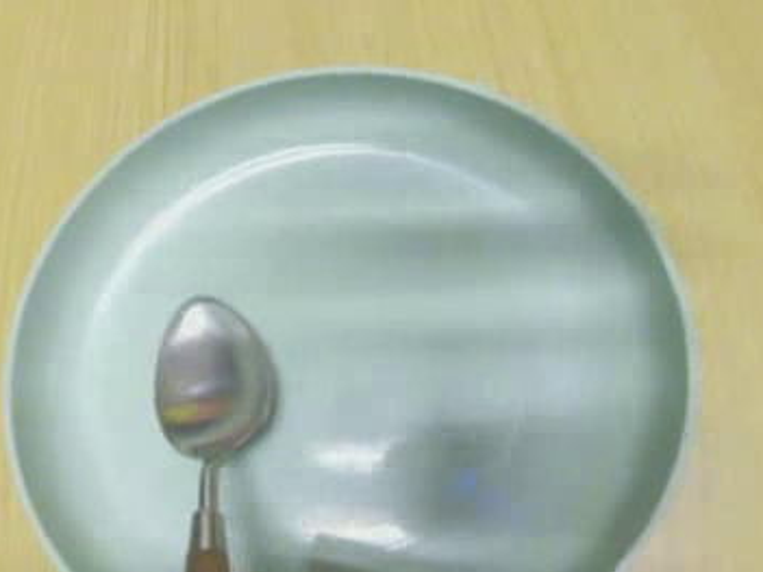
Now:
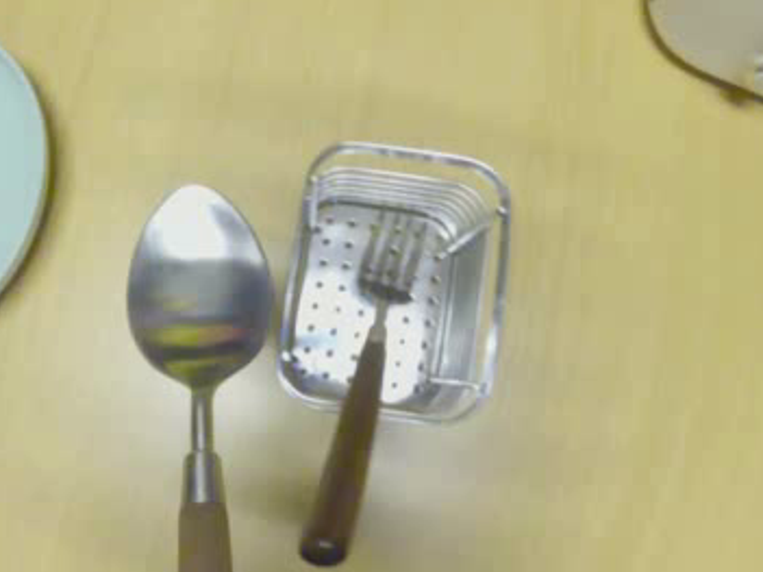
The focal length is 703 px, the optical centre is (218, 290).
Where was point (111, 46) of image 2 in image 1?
[606, 85]
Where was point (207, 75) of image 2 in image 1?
[747, 105]
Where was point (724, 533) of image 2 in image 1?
out of view
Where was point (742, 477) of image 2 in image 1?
out of view
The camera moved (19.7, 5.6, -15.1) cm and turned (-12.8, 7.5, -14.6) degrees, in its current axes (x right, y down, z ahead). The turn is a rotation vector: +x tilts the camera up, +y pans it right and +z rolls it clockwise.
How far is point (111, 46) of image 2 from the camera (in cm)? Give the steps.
In image 1: (606, 85)
Lens distortion: too large to triangulate
Depth ≈ 36.8 cm
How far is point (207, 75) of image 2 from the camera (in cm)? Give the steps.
In image 1: (747, 105)
Lens distortion: too large to triangulate
Depth ≈ 35.7 cm
